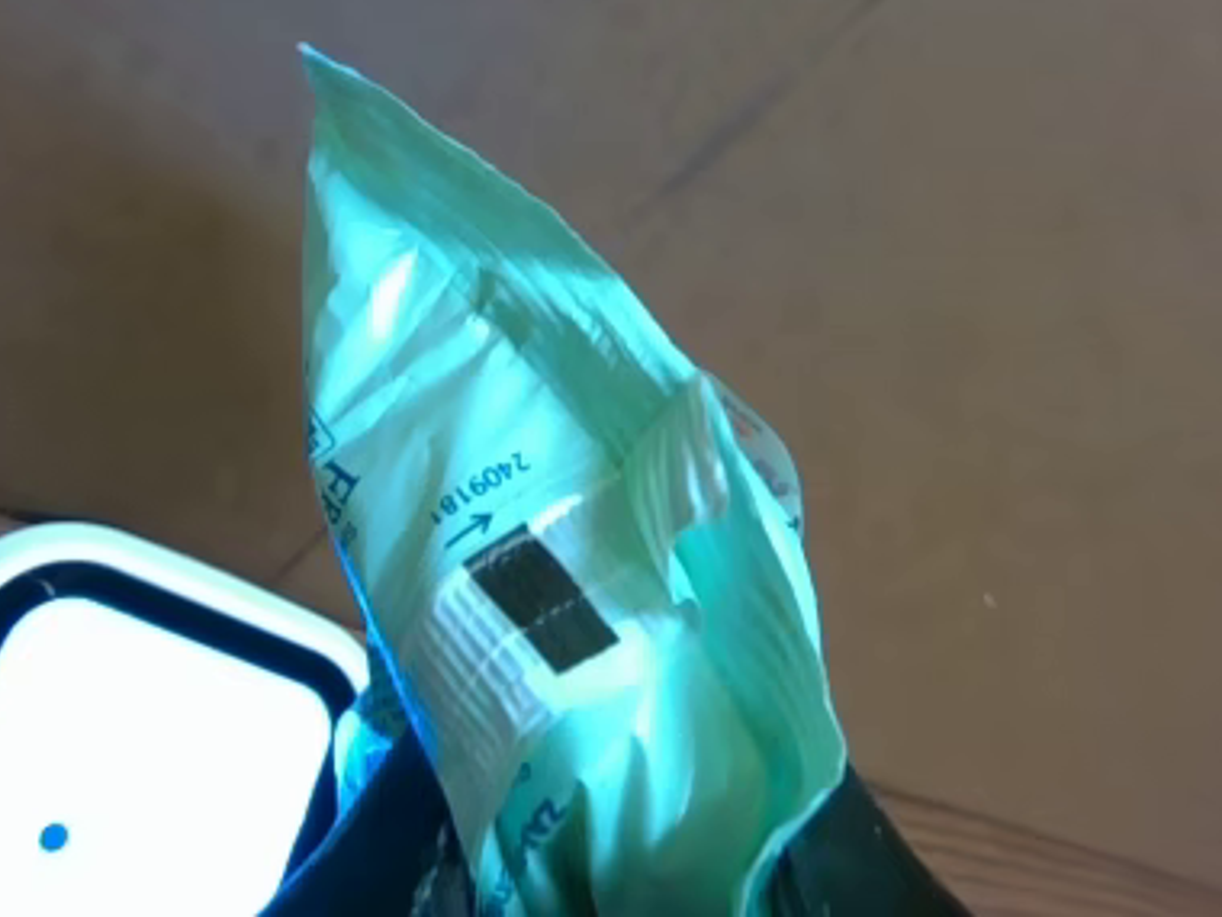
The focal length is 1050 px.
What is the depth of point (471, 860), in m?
0.06
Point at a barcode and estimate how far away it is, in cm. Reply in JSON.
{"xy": [519, 574], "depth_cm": 7.4}
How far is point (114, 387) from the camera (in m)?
0.26
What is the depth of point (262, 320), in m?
0.24
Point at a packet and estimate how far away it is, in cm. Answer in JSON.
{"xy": [554, 484], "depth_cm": 7.9}
